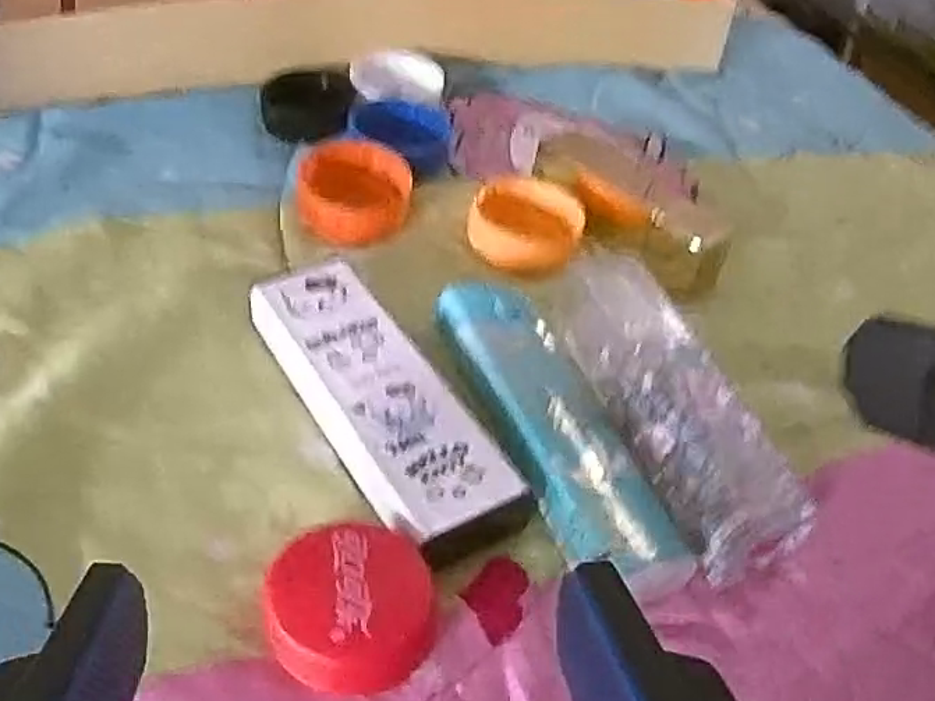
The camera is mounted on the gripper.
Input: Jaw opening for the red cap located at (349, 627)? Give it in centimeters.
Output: 2.9 cm.
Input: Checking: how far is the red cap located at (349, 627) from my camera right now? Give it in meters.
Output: 0.134 m.
